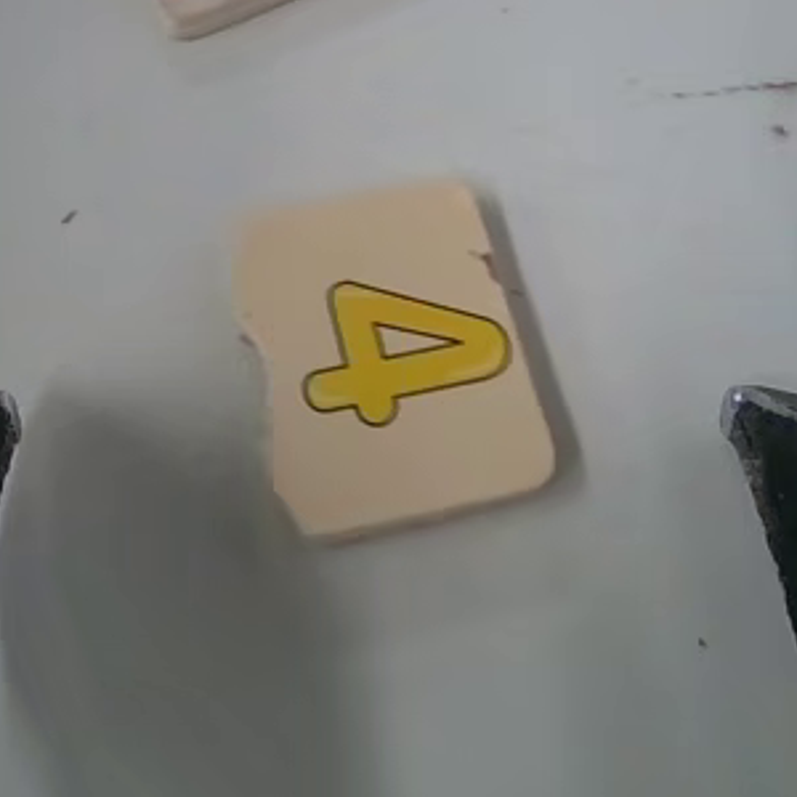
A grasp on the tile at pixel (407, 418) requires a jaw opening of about 2.7 centimeters.
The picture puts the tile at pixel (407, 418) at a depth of 10.7 centimeters.
